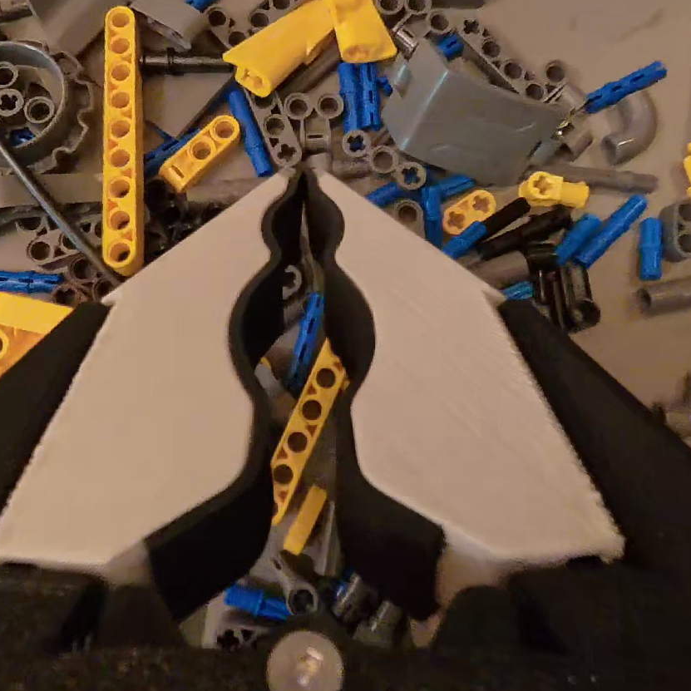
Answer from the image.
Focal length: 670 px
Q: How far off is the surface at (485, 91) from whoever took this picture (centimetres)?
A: Approx. 14.9 centimetres.
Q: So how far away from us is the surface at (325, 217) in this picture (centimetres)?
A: Approx. 11.9 centimetres.
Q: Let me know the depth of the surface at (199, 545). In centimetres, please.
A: Approx. 7.1 centimetres.
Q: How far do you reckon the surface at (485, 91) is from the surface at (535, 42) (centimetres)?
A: Approx. 4.4 centimetres.
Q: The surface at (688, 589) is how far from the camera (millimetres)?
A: Approx. 67 millimetres.
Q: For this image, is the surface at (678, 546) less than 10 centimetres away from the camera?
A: Yes.
